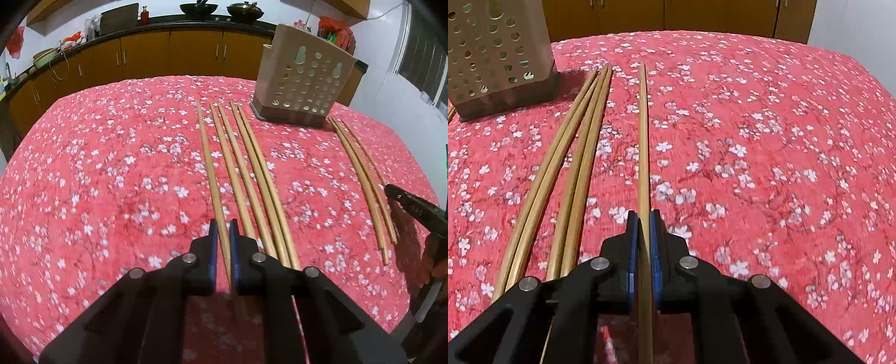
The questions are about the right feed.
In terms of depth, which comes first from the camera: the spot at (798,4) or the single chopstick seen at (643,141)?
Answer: The single chopstick seen at (643,141).
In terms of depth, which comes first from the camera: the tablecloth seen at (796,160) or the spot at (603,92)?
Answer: The tablecloth seen at (796,160).
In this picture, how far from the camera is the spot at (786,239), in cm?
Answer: The depth is 12.7 cm.
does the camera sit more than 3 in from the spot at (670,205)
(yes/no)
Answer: yes
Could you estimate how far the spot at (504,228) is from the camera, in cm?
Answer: The spot at (504,228) sits about 11.8 cm away.
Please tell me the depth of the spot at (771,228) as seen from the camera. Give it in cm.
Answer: It's about 13.1 cm away.
